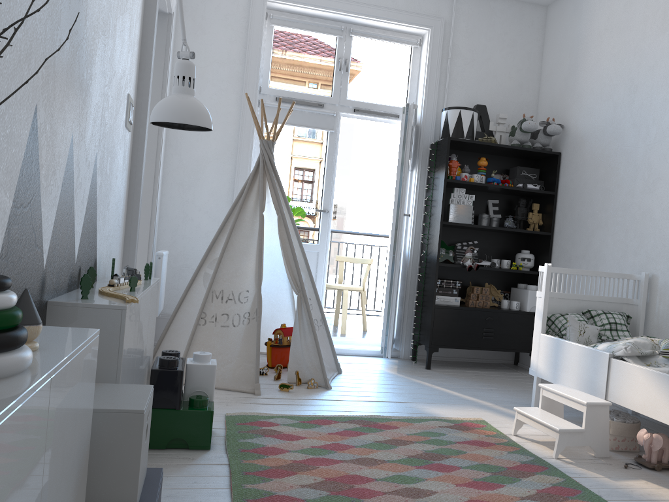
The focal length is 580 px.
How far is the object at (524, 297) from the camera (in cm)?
447.7
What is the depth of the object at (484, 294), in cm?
449.0
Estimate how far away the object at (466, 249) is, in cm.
448.9
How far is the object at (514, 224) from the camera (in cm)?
443.1
